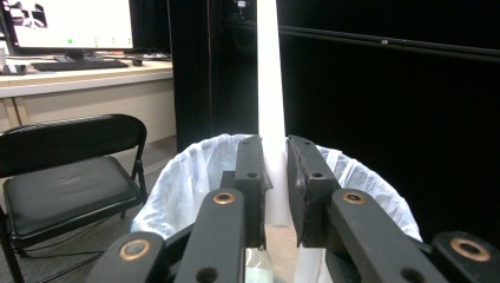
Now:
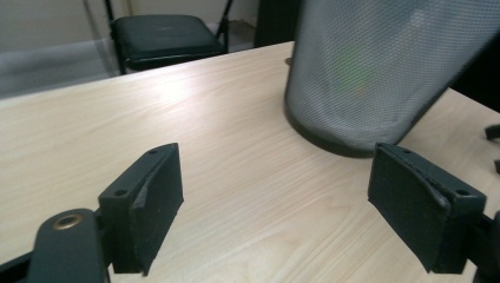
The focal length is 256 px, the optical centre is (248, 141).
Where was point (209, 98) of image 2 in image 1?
out of view
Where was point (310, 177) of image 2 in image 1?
out of view
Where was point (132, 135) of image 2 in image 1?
out of view
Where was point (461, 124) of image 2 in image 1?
out of view
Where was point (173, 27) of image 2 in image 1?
[81, 177]
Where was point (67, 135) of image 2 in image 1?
out of view
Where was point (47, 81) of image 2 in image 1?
out of view
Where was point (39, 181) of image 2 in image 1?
out of view
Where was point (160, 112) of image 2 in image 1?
out of view
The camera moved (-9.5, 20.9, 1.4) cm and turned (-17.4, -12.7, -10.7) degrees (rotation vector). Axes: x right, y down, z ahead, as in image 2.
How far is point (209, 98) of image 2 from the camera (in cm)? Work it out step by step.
Same point in image 1: out of view, so can't triangulate
Estimated depth: about 39.8 cm
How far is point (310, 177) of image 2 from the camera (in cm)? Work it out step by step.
Same point in image 1: out of view, so can't triangulate
Estimated depth: about 31.1 cm
